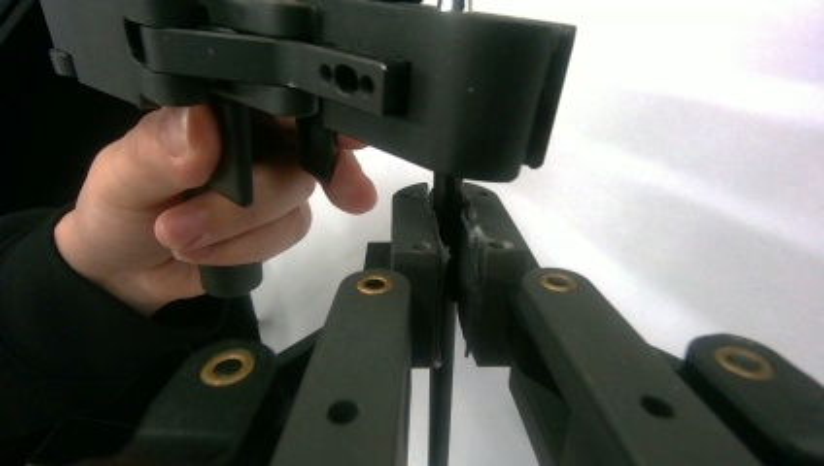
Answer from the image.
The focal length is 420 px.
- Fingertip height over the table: 7.4 cm
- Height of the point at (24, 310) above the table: 13.3 cm
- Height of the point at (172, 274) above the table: 10.0 cm
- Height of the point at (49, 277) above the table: 13.3 cm
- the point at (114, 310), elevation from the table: 10.7 cm
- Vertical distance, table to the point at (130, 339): 9.2 cm
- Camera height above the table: 14.8 cm
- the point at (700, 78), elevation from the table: 0.0 cm
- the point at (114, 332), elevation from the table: 10.0 cm
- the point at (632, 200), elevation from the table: 0.0 cm
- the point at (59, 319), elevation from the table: 12.1 cm
